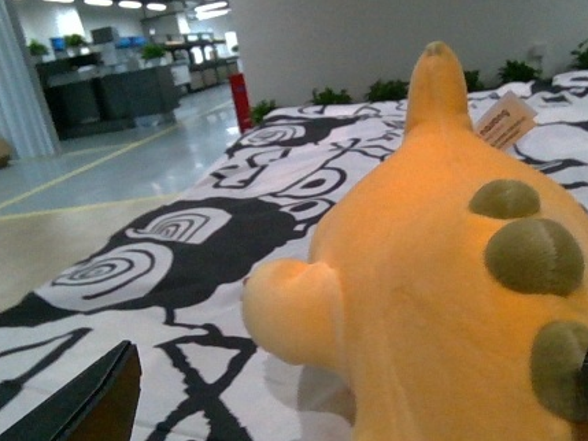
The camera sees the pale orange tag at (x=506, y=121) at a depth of 28.1 centimetres.
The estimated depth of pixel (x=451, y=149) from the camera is 22.3 centimetres.
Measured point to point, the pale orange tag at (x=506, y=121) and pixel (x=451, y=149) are 7.7 centimetres apart.
